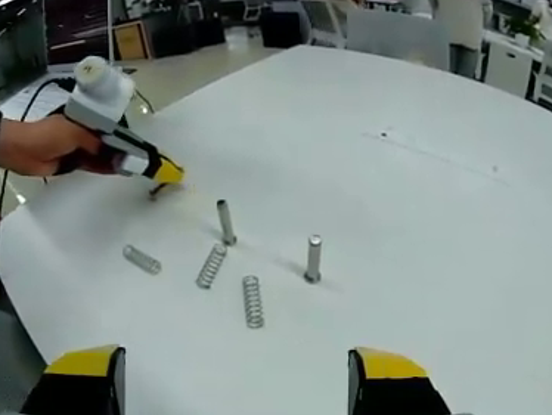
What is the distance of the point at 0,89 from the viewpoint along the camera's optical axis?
3.581 m

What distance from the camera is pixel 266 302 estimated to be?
29.5 cm

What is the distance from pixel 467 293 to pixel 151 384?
328 millimetres

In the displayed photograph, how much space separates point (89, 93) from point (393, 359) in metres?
0.340

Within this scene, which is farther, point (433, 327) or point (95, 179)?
point (95, 179)

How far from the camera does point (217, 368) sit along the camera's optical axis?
242mm

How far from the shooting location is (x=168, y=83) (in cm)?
332.7

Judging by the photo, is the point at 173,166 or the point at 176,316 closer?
the point at 176,316

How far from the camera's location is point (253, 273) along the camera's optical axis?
1.057 ft

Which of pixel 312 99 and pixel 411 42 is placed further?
pixel 411 42

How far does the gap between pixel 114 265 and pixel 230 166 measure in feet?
0.762

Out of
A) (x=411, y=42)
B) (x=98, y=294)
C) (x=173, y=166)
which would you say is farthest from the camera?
(x=411, y=42)

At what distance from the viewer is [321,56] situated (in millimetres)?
978

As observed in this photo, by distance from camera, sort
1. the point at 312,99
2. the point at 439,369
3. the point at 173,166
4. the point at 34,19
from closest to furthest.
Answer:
the point at 439,369, the point at 173,166, the point at 312,99, the point at 34,19

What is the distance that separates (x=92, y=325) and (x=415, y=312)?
331 millimetres

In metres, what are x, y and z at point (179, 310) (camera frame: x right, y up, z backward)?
(-0.094, -0.103, -0.288)

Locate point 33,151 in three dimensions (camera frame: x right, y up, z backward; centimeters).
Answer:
(-25.2, 6.3, -25.2)

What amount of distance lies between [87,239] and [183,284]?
0.170m

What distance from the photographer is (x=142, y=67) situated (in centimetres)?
424.6

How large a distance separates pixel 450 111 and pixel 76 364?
2.567ft

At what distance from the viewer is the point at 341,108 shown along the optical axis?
2.065 ft

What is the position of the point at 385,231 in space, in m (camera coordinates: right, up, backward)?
(0.133, -0.027, -0.359)

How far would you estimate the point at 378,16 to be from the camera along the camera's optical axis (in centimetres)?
108.3
